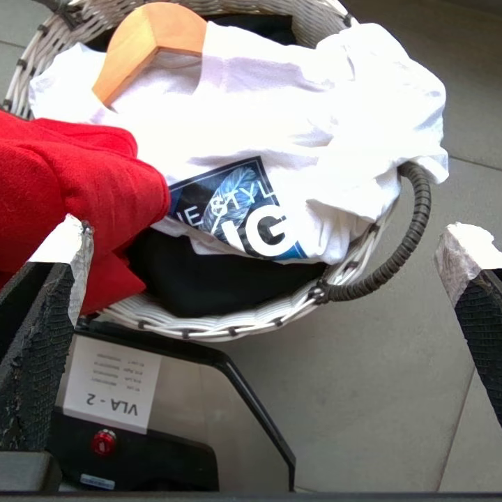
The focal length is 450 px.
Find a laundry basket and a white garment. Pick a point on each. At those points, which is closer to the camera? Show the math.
Laundry basket: pixel (71, 23), depth ≈ 44.7 cm
White garment: pixel (303, 117), depth ≈ 40.2 cm
Comparison: 40.2 < 44.7
Closer to the camera: white garment
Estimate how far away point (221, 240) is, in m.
0.417
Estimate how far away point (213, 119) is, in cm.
42.3
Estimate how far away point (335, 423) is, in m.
0.768
